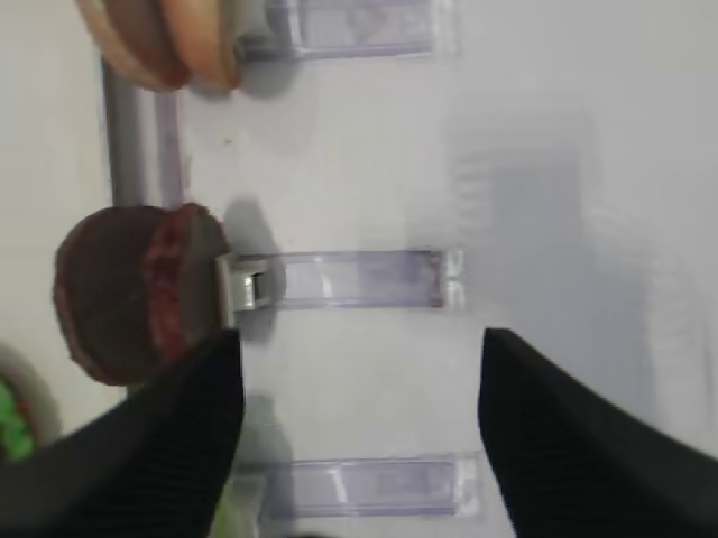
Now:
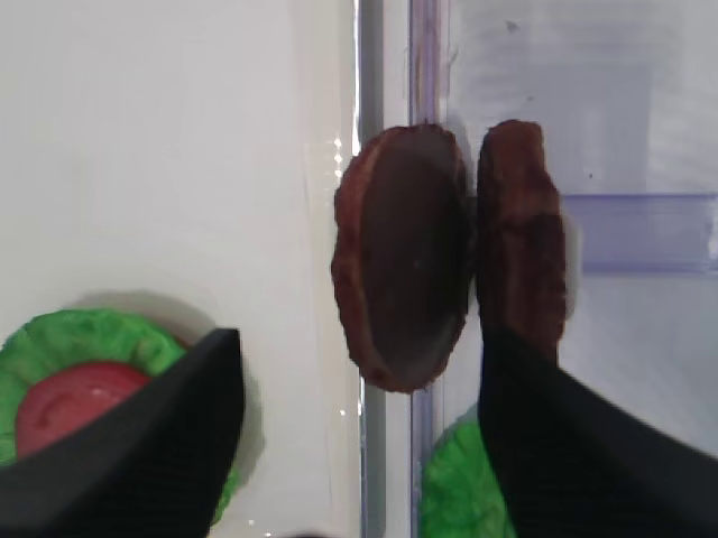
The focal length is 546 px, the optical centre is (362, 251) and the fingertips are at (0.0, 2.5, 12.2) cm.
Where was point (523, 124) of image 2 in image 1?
[189, 206]
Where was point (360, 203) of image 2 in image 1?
[66, 254]
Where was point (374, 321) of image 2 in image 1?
[81, 332]
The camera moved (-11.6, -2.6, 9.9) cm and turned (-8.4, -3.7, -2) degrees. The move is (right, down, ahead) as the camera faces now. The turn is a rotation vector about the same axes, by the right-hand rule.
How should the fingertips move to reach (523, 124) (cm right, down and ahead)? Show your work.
Match in image 1: (189, 206)
Lens distortion: small
Corrected for the turn = (189, 206) rotated by (8.4, 3.7, 2) degrees = (227, 120)
Shift in x = 227 - 523 = -296 px
Pixels from centre = 227 - 362 = -135 px
Depth = (focal length * move right - pixels from centre * move ahead) / shift = (546 * (-11.6) - (-135) * 9.9) / (-296) = (-6333.6 - (-1336.5)) / (-296) = -4997.1 / (-296) = 16.9 cm
Right of the camera = (x - centre x) * depth / focal length = (523 - 362) * 16.9 / 546 = 5.0 cm
Down from the camera = (y - centre y) * depth / focal length = (124 - 251) * 16.9 / 546 = -3.9 cm
From the fingertips = (right, down, depth) - fingertips = (5.0, -3.9, 16.9) - (0.0, 2.5, 12.2) = (5.0, -6.4, 4.7) cm
Is that point where the fingertips would close? no
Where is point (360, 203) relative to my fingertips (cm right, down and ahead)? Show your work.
Match in image 1: (66, 254)
Lens distortion: small
Corrected for the turn = (66, 254) rotated by (8.4, 3.7, 2) degrees = (109, 165)
Shift in x = 109 - 360 = -251 px
Pixels from centre = 109 - 362 = -253 px
Depth = (focal length * move right - pixels from centre * move ahead) / shift = (546 * (-11.6) - (-253) * 9.9) / (-251) = (-6333.6 - (-2504.7)) / (-251) = -3828.9 / (-251) = 15.3 cm
Right of the camera = (x - centre x) * depth / focal length = (360 - 362) * 15.3 / 546 = -0.1 cm
Down from the camera = (y - centre y) * depth / focal length = (203 - 251) * 15.3 / 546 = -1.3 cm
From the fingertips = (right, down, depth) - fingertips = (-0.1, -1.3, 15.3) - (0.0, 2.5, 12.2) = (-0.1, -3.8, 3.1) cm
Is that point where the fingertips would close? no
